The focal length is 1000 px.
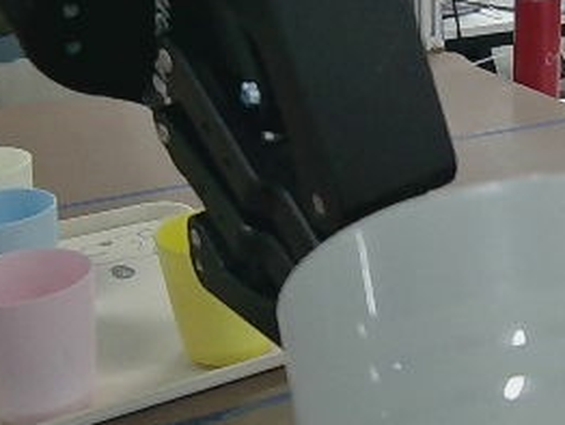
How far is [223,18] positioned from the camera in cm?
21.1

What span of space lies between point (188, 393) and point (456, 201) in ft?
1.625

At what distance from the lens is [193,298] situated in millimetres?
618

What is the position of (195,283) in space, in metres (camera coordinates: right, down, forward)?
(-0.051, 0.043, 0.614)

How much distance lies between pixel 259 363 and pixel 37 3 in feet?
1.351

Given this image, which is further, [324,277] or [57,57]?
[57,57]

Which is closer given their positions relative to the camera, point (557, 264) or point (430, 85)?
point (557, 264)

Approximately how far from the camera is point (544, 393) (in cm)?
12.7

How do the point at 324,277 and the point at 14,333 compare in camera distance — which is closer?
the point at 324,277

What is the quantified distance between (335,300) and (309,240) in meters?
0.076

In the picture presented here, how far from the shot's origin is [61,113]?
1241 millimetres

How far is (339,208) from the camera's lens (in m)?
0.193

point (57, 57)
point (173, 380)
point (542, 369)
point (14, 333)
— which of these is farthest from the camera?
point (173, 380)

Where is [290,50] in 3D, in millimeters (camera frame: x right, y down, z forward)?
(1, -30, 185)

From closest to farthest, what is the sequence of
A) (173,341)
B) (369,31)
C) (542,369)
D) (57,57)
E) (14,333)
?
(542,369) → (369,31) → (57,57) → (14,333) → (173,341)

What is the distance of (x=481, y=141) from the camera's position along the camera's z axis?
103.4 centimetres

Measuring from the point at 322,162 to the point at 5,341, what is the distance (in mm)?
411

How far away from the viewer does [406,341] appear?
5.31 inches

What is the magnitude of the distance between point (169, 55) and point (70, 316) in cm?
34.5

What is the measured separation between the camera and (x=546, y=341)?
0.420 feet

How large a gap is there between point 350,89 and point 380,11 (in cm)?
1.6

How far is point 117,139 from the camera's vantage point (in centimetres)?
113.0

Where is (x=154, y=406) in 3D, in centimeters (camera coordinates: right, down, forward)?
(-7.4, 11.4, 60.5)
